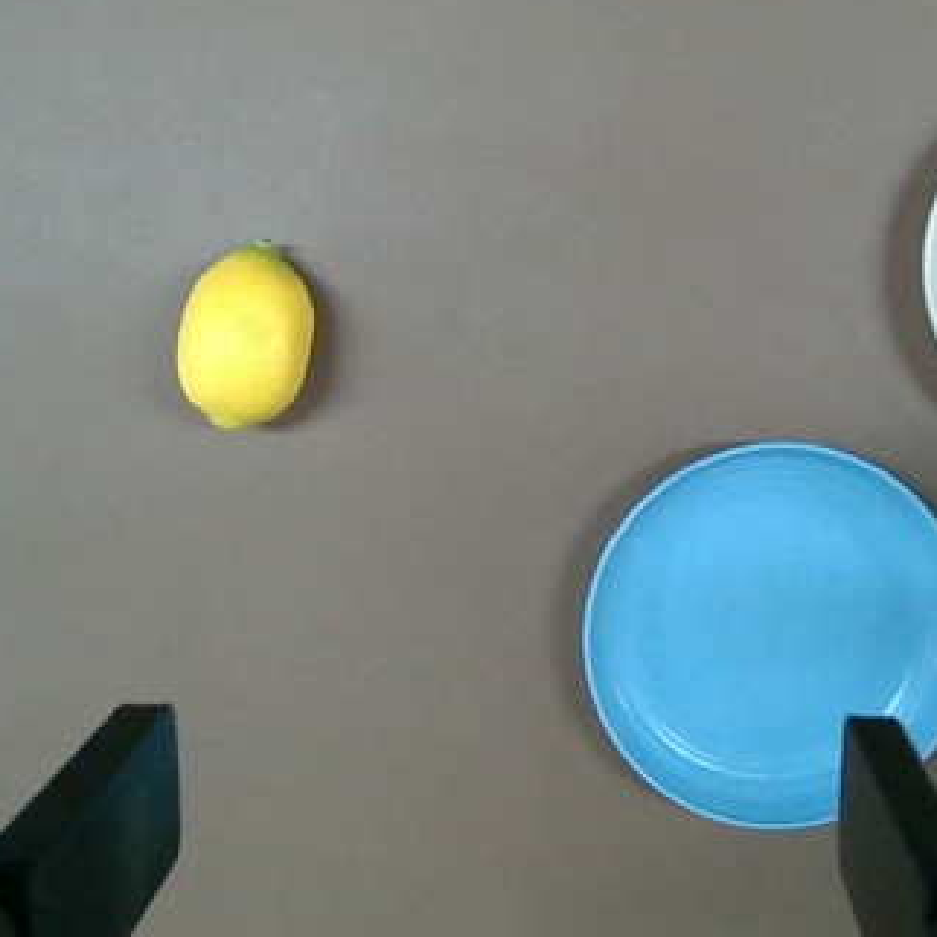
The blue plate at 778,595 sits 0.444 m from the gripper's fingertips.
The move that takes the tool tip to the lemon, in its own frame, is 0.145 m to the left, 0.037 m up and 0.360 m forward.
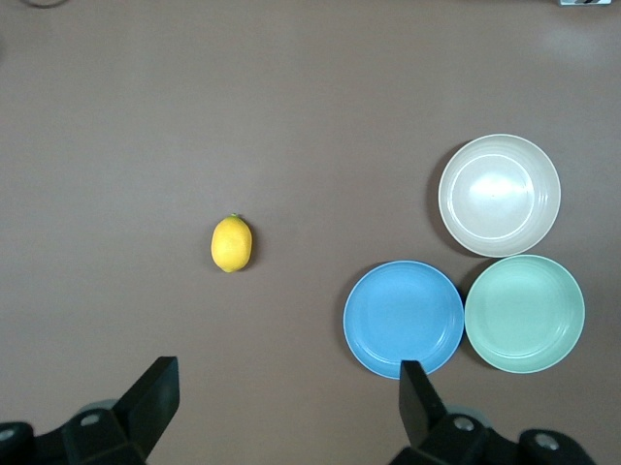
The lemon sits 0.422 m from the gripper's fingertips.
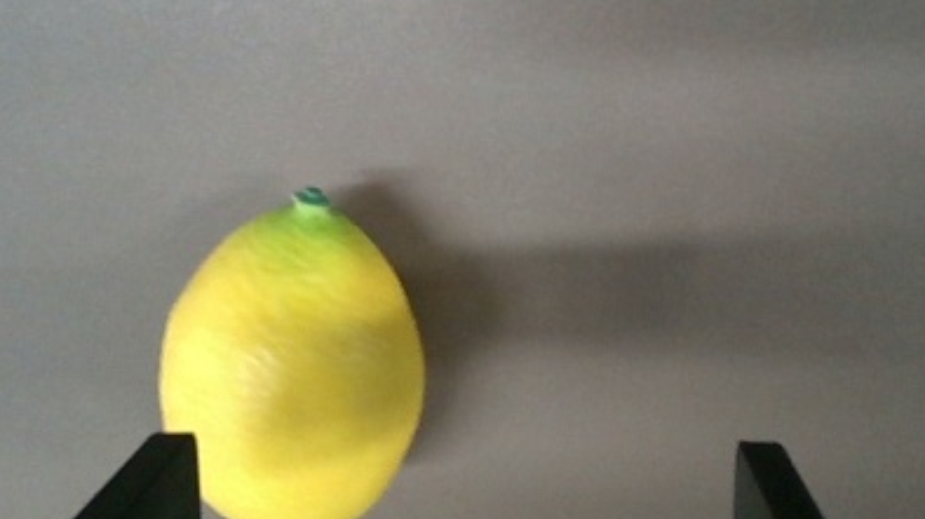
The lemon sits 0.055 m from the gripper's fingertips.
